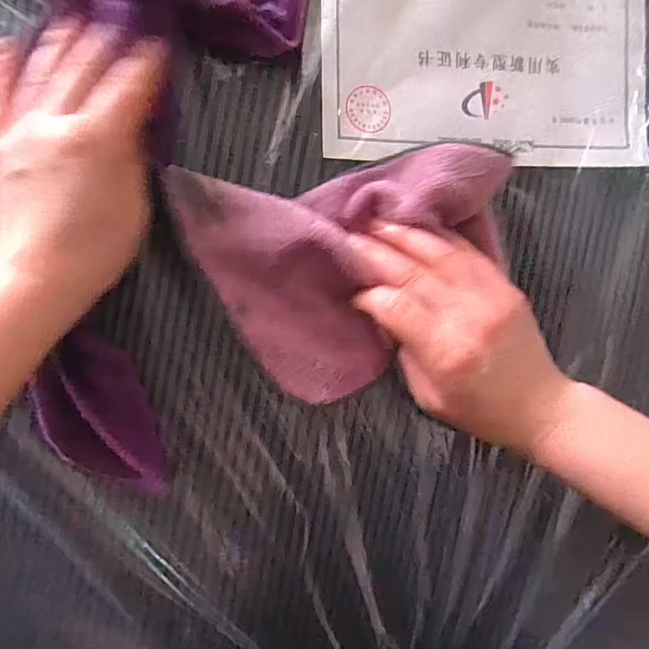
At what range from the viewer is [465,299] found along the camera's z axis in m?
0.235

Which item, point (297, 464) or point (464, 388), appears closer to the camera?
point (464, 388)

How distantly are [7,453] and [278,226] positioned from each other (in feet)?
0.663

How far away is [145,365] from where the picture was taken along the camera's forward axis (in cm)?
27.0

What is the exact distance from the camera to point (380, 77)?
27.6 centimetres

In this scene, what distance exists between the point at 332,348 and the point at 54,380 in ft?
0.506

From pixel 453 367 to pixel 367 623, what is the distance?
0.190 meters

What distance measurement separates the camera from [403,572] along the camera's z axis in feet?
0.978

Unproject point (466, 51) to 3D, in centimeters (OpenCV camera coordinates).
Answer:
(8.9, -17.0, 28.2)

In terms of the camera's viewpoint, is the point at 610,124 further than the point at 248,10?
Yes

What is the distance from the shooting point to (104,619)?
10.39 inches

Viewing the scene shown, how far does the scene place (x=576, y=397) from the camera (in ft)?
0.811

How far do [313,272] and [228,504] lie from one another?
152 mm

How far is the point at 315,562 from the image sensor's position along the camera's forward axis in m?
0.287

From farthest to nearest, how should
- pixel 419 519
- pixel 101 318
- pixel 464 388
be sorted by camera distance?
pixel 419 519 → pixel 101 318 → pixel 464 388

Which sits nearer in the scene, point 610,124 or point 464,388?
point 464,388

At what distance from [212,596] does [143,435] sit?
0.109 meters

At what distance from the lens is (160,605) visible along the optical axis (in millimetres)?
273

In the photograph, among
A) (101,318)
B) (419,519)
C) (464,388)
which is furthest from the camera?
(419,519)

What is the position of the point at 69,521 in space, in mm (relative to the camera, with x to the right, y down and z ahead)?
(-148, 114, 262)

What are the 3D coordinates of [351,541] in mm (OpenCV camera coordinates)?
(17, 138, 289)

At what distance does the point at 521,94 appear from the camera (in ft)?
0.948

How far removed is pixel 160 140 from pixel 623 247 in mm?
478
